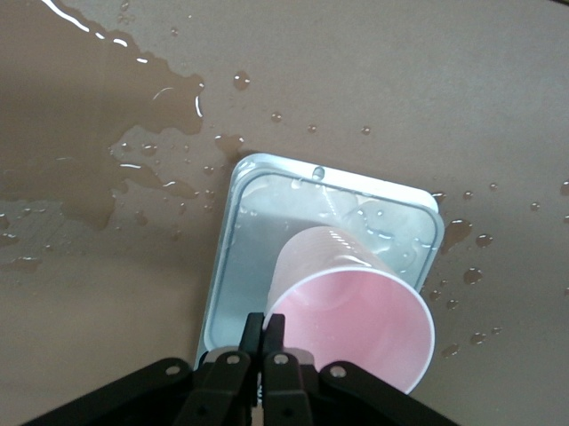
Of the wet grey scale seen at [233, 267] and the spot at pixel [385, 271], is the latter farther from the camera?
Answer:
nope
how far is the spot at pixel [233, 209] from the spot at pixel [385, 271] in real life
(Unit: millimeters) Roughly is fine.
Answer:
103
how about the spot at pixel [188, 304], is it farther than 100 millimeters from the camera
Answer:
yep
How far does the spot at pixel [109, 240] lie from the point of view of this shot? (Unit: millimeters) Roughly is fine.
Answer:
253
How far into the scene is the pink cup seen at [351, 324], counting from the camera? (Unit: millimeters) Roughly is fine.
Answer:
214
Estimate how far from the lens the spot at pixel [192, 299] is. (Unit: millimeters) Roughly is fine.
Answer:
274
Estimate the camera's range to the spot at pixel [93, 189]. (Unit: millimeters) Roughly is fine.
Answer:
240
